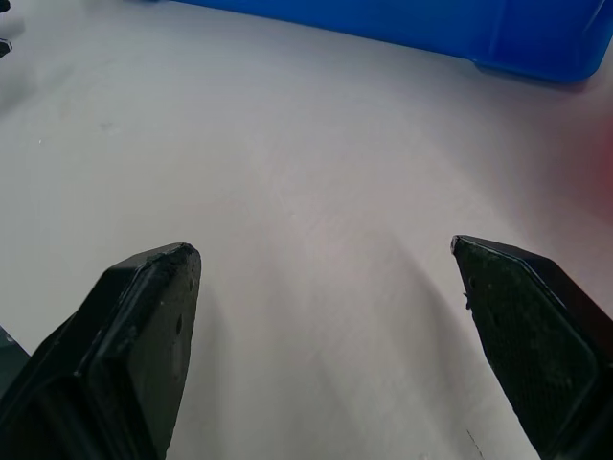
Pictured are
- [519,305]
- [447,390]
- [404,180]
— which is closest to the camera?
[519,305]

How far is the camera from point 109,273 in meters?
0.069

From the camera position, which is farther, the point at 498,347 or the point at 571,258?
the point at 571,258

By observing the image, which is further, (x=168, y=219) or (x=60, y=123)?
(x=60, y=123)

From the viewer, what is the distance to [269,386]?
12.4 centimetres

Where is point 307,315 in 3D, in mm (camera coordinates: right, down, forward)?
(1, 32, 137)

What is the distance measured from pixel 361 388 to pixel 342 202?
0.240 ft

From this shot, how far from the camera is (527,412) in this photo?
0.225ft

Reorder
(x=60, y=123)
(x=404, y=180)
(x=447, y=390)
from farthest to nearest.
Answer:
(x=60, y=123)
(x=404, y=180)
(x=447, y=390)

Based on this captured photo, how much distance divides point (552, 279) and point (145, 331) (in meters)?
0.071

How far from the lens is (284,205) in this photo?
16.5cm

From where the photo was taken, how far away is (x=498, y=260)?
0.079m

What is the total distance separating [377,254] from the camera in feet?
0.472

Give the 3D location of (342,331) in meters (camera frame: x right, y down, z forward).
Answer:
(0.013, 0.037, 0.132)

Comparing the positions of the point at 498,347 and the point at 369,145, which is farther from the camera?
the point at 369,145

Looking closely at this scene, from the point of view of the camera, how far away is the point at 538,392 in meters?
0.065

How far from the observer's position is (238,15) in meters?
0.244

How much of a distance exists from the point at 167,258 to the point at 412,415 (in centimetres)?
8.8

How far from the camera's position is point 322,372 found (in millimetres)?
126

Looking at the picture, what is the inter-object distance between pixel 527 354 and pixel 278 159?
0.135m

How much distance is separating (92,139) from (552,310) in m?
0.231

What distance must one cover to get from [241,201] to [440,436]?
11.8 centimetres

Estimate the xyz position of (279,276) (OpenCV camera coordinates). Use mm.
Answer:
(-10, 20, 148)
